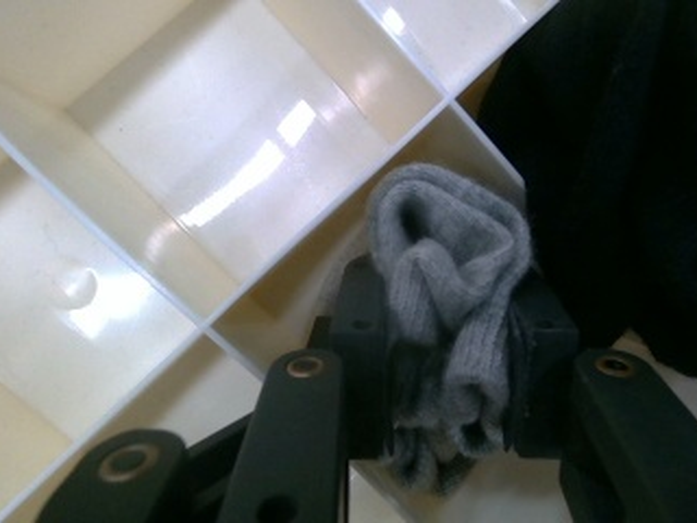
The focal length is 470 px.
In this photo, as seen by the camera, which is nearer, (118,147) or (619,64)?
(619,64)

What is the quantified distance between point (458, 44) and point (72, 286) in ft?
0.391

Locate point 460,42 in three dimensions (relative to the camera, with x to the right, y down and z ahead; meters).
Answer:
(0.031, -0.061, 0.128)

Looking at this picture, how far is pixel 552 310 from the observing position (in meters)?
0.076

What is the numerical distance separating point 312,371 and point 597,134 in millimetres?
59

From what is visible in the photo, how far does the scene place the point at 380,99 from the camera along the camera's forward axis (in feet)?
0.379

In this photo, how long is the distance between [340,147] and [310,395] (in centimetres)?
7.9

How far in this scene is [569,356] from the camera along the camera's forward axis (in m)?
0.071

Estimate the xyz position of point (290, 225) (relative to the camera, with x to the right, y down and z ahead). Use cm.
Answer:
(-1.5, -1.0, 12.8)

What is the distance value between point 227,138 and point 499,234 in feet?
0.251

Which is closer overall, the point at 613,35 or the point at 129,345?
the point at 613,35

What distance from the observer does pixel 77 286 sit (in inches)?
4.87

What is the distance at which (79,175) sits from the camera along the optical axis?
9.4 cm

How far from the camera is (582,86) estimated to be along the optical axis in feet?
0.252

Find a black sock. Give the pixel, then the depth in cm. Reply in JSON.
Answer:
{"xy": [680, 164], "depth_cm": 6.4}

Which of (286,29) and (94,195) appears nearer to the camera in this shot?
(94,195)

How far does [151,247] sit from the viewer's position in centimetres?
9.5

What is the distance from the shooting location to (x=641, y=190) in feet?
0.227
